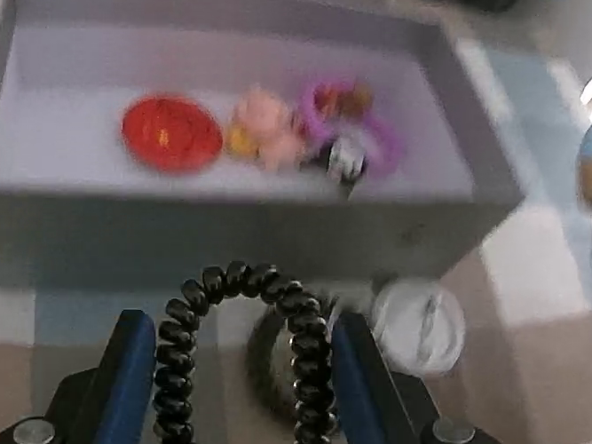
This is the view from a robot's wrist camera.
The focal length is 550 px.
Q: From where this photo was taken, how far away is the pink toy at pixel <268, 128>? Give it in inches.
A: Maybe 8.7 in.
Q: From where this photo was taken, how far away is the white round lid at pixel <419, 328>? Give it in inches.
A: Maybe 8.1 in.
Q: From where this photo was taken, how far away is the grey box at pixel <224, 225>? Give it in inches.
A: Maybe 6.1 in.
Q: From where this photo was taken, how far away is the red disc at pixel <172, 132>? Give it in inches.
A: Maybe 8.8 in.
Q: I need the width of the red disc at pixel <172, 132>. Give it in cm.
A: Looks like 4.3 cm.
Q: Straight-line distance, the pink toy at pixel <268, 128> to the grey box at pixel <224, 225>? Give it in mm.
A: I get 75 mm.
